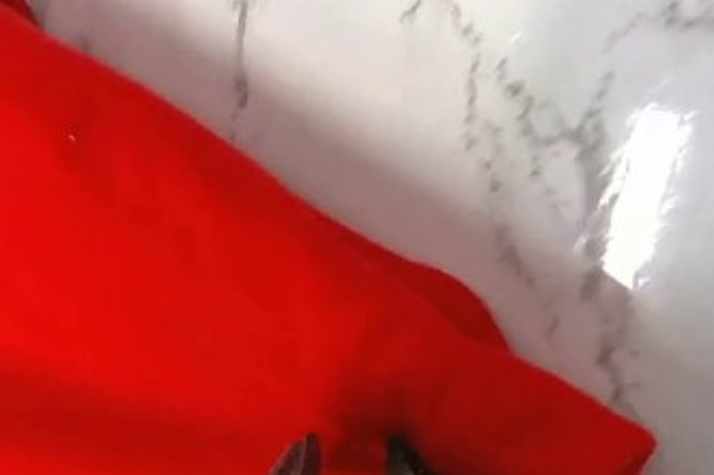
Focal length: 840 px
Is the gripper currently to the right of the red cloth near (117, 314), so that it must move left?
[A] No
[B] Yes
B
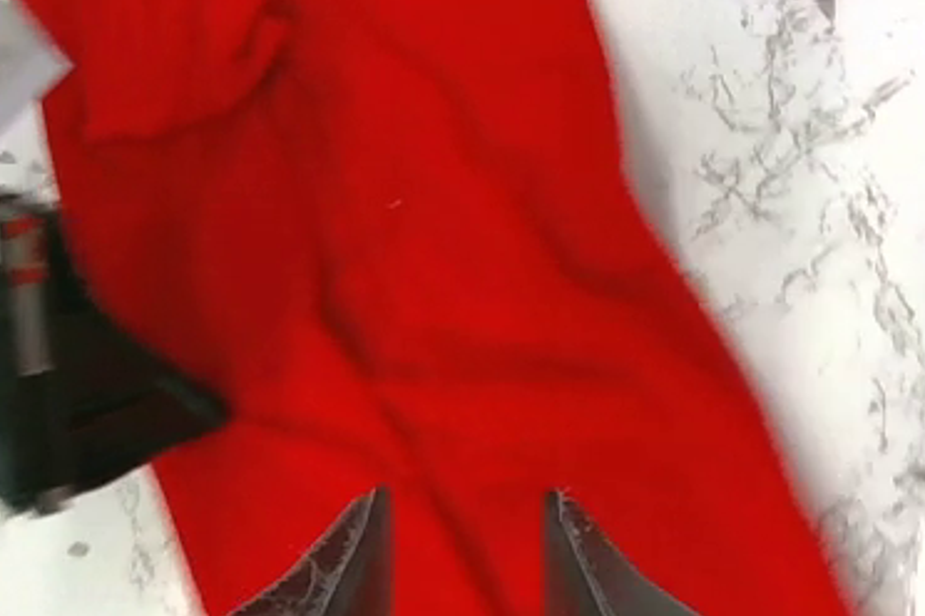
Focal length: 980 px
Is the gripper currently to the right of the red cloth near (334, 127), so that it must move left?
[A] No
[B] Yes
B
